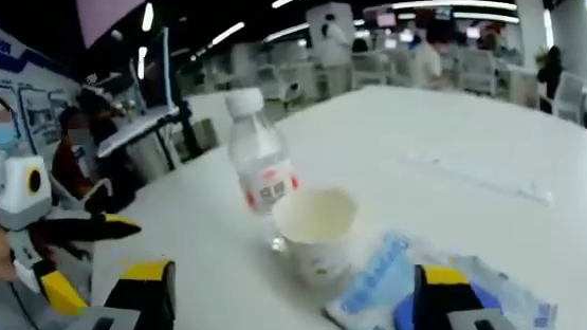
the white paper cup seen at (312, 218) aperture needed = 6 cm
